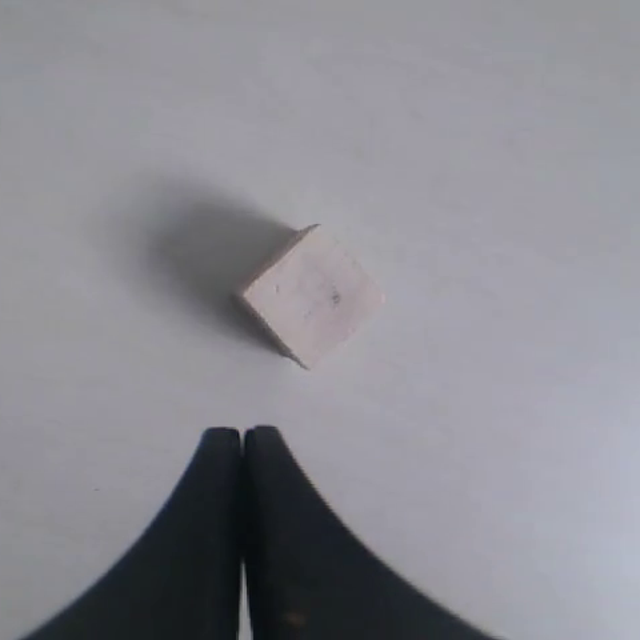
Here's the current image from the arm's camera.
How much is the width of the small wood cube at [311, 294], in cm? Answer in a sentence.
Answer:
The estimated width of the small wood cube at [311, 294] is 4.1 cm.
the depth at the small wood cube at [311, 294], in cm? Answer in a sentence.
Answer:
The image puts the small wood cube at [311, 294] at a depth of 24.2 cm.
